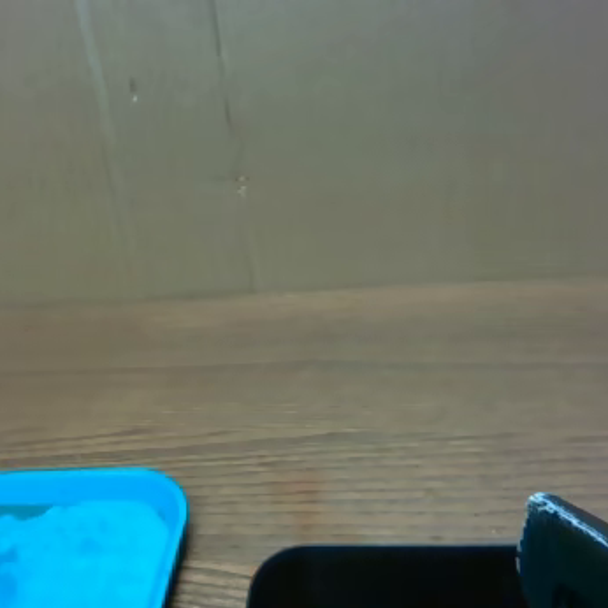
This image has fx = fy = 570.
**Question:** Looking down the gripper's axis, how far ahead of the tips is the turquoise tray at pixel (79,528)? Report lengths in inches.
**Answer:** Around 7.7 in forward.

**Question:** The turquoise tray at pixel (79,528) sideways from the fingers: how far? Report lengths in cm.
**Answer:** 10.5 cm left, approximately.

